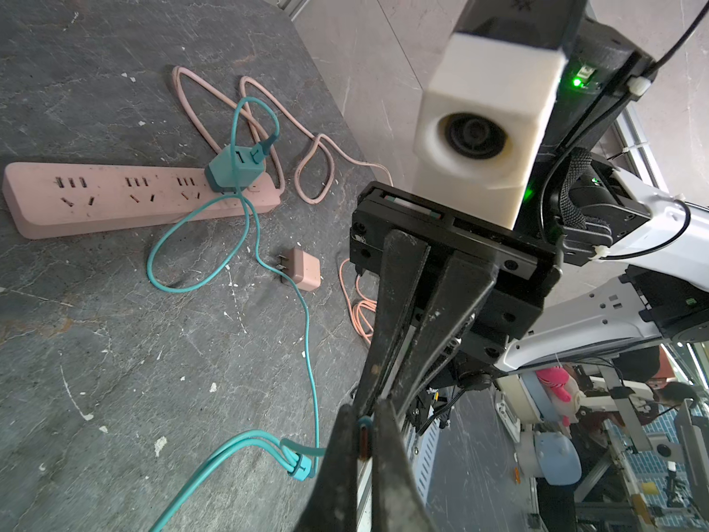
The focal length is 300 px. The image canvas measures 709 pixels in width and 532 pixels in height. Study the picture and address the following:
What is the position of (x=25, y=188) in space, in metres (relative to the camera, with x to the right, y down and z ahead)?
(-0.214, -0.048, 0.200)

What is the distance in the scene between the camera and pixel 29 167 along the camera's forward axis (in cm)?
20.4

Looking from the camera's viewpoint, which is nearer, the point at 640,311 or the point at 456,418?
the point at 640,311

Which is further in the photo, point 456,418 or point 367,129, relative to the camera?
point 367,129

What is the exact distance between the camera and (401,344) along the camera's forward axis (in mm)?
111

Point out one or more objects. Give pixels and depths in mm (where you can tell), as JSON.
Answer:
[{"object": "pink power strip", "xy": [124, 202], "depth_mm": 243}, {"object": "teal charger", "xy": [234, 170], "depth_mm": 288}, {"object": "teal cable", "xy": [309, 332]}]

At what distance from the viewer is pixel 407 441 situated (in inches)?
17.74

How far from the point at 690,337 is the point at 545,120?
42.0 cm

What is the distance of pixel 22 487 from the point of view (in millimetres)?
179

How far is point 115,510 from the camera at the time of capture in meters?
0.203

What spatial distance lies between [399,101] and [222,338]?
0.641 metres

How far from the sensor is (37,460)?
0.610ft

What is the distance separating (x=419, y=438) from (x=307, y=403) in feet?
0.757

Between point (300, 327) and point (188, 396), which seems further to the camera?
point (300, 327)

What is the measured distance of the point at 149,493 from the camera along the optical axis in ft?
0.716

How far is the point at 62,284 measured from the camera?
220 mm

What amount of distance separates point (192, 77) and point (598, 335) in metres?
0.591

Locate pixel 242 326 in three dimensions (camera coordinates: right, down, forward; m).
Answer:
(-0.116, 0.057, 0.315)
